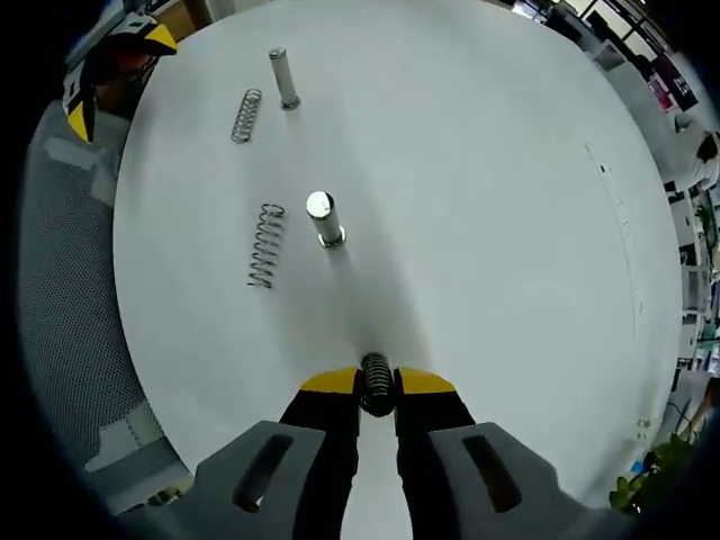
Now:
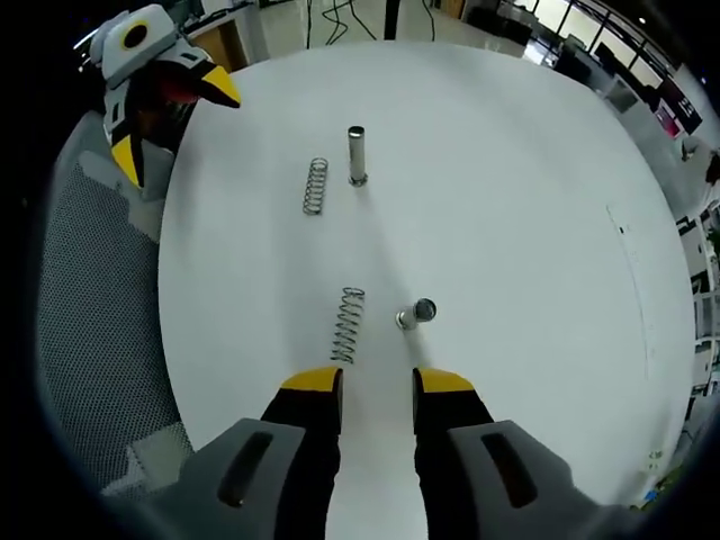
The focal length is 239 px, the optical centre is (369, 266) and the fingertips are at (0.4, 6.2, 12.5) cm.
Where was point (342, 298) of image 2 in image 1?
[260, 216]
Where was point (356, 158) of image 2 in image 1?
[283, 80]
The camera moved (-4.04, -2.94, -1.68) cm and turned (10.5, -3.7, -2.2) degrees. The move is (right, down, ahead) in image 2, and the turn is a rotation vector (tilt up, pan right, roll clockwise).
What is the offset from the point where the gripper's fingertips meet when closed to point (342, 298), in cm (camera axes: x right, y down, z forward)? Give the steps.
Match in image 1: (260, 216)
Lens distortion: too large to triangulate
Depth by eye ≈ 17.1 cm
Right of the camera = (x − centre x) × depth / focal length = (342 − 369) × 17.1 / 239 = -1.9 cm
Down from the camera = (y − centre y) × depth / focal length = (298 − 266) × 17.1 / 239 = 2.3 cm
From the fingertips = (right, down, depth) − fingertips = (-1.9, 2.3, 17.1) − (0.4, 6.2, 12.5) = (-2.3, -3.9, 4.6) cm
Is that point where the fingertips would close? no
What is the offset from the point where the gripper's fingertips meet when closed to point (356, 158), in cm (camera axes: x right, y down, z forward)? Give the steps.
Match in image 1: (283, 80)
Lens distortion: too large to triangulate
Depth by eye ≈ 16.9 cm
Right of the camera ≈ -1.0 cm
Down from the camera ≈ -8.3 cm
From the fingertips = (right, down, depth) − fingertips = (-1.0, -8.3, 16.9) − (0.4, 6.2, 12.5) = (-1.4, -14.5, 4.4) cm
Is that point where the fingertips would close? no
